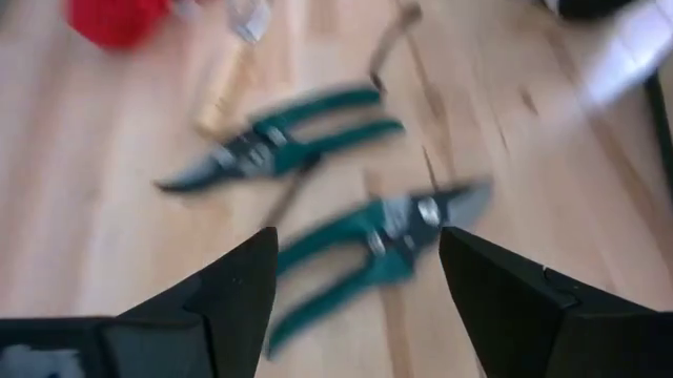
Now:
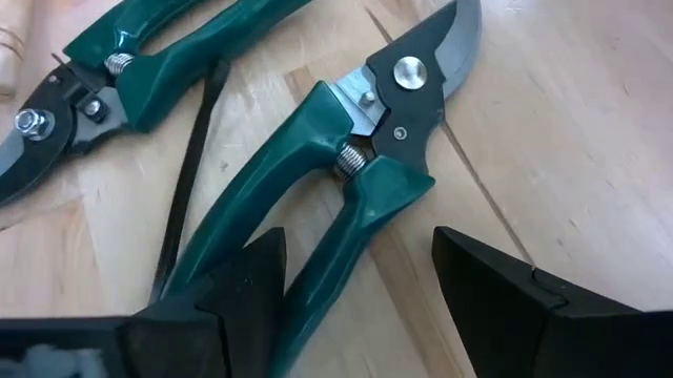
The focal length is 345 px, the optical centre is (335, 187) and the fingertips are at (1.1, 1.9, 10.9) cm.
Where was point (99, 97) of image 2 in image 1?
[259, 151]
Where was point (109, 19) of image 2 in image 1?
[278, 111]
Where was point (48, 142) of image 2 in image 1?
[227, 168]
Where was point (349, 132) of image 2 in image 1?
[381, 227]
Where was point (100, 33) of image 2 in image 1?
[271, 116]
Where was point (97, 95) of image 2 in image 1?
[259, 149]
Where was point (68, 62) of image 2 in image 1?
[249, 127]
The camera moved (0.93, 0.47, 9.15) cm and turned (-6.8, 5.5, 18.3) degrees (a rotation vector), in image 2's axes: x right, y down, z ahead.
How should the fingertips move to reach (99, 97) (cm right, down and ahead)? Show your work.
Same point in image 1: (259, 151)
Lens distortion: small
Corrected for the turn = (259, 151) rotated by (6.8, -5.5, -18.3) degrees = (208, 140)
Parallax in x = 208 - 99 = 109 px
Pixels from centre = 208 - 335 = -127 px
Depth = (focal length × move right - pixels from centre × move ahead) / parallax = (345 × 0.93 - (-127) × 9.15) / 109 = (320.85 - (-1162.05)) / 109 = 1482.9 / 109 = 13.6 cm
Right of the camera ≈ -9.5 cm
Down from the camera ≈ -3.6 cm
Offset = (right, down, depth) - fingertips = (-9.5, -3.6, 13.6) - (1.1, 1.9, 10.9) = (-10.6, -5.5, 2.7) cm
Is that point where the fingertips would close? no
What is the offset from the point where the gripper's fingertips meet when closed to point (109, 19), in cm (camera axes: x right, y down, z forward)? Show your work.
Same point in image 1: (278, 111)
Lens distortion: small
Corrected for the turn = (278, 111) rotated by (6.8, -5.5, -18.3) degrees = (212, 94)
Parallax in x = 212 - 109 = 103 px
Pixels from centre = 212 - 335 = -123 px
Depth = (focal length × move right - pixels from centre × move ahead) / parallax = (345 × 0.93 - (-123) × 9.15) / 103 = (320.85 - (-1125.45)) / 103 = 1446.3 / 103 = 14.0 cm
Right of the camera ≈ -9.3 cm
Down from the camera ≈ -7.0 cm
Offset = (right, down, depth) - fingertips = (-9.3, -7.0, 14.0) - (1.1, 1.9, 10.9) = (-10.4, -8.9, 3.1) cm
Is that point where the fingertips would close? no
